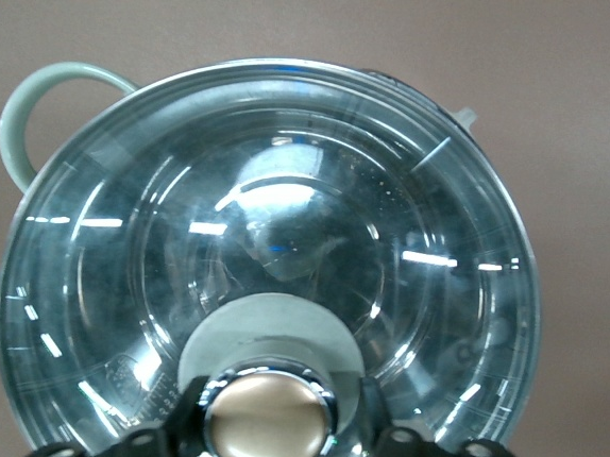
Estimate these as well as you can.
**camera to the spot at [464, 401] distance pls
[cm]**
19.6 centimetres

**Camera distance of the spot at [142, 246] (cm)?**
20.2 centimetres

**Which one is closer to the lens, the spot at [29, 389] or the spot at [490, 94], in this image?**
the spot at [29, 389]

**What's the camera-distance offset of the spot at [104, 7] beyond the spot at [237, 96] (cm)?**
11.4 centimetres

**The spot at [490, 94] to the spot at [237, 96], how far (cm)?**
21.4 centimetres

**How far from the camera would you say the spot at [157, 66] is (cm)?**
29.3 centimetres

